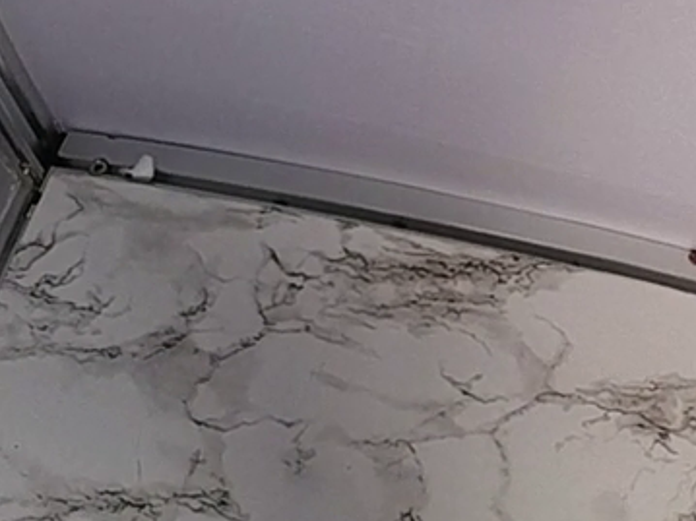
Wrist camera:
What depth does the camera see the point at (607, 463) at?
Approximately 29.6 cm.
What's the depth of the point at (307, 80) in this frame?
32.6 cm.
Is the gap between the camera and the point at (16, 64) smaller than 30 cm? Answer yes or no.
No.
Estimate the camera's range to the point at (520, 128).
Approximately 32.1 cm.
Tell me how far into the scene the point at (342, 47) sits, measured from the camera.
The point at (342, 47) sits about 30.1 cm away.
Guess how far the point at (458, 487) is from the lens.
About 29.3 cm from the camera.
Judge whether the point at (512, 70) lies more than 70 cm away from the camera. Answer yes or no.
No.
